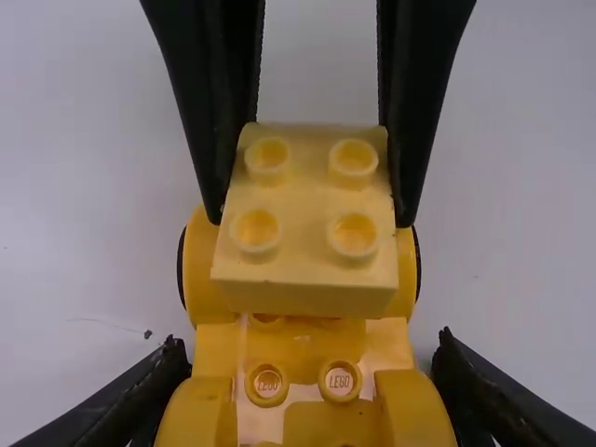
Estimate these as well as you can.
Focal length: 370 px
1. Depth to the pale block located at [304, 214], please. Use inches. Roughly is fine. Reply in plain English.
The pale block located at [304, 214] lies at roughly 3 inches from the camera.
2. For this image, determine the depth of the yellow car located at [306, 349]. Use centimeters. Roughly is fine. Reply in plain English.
The yellow car located at [306, 349] is at a depth of 9 centimeters.
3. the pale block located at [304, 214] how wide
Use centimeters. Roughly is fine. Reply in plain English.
Measured across, the pale block located at [304, 214] comes to 3 centimeters.
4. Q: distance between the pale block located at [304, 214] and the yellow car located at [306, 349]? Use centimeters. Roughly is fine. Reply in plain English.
The distance of the pale block located at [304, 214] from the yellow car located at [306, 349] is about 3 centimeters.
